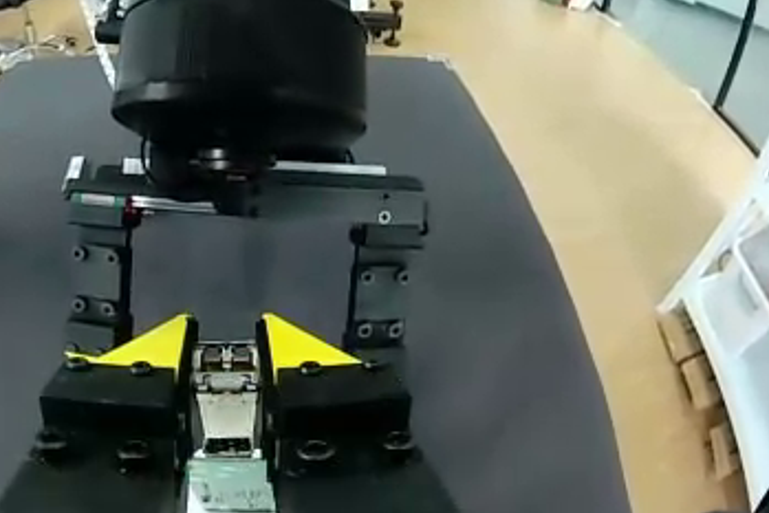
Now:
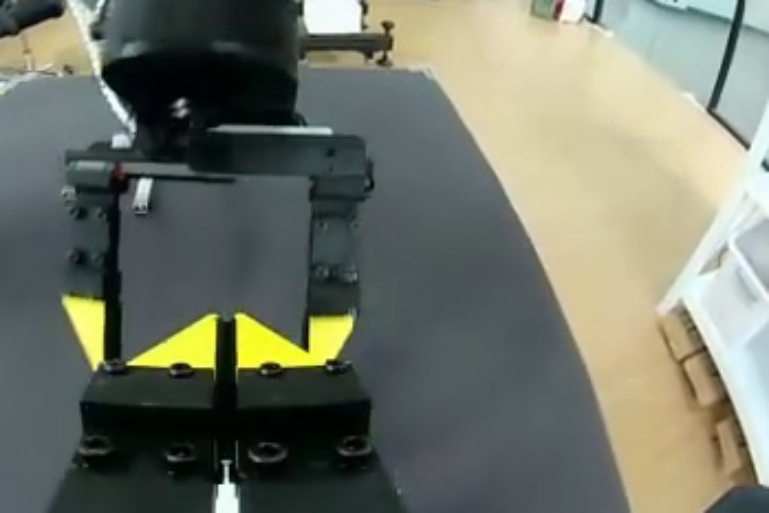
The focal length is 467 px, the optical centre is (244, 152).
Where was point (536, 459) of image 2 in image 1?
[553, 483]
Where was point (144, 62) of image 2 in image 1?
[171, 104]
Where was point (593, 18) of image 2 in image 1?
[602, 7]
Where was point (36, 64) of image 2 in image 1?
[38, 36]
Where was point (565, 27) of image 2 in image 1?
[573, 14]
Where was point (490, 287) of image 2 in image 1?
[513, 301]
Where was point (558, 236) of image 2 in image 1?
[563, 228]
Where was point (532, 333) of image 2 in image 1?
[554, 352]
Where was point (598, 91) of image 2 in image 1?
[605, 81]
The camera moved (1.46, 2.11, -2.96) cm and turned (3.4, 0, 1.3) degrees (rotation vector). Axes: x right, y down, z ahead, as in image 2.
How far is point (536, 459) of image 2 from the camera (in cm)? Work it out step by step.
In image 1: (553, 483)
Lens distortion: too large to triangulate
Depth by eye ≈ 21.0 cm
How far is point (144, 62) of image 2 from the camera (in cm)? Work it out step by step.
In image 1: (171, 104)
Lens distortion: small
Corrected for the turn = (171, 104) rotated by (-3.4, 0, -1.3) degrees = (171, 134)
Shift in y = 134 - 62 = 72 px
Pixels from centre = 134 - 152 = -18 px
Depth = (focal length * move down - pixels from centre * move ahead) / shift = (467 * 2.11 - (-18) * (-2.96)) / 72 = (985.37 - 53.28) / 72 = 932.09 / 72 = 12.9 cm
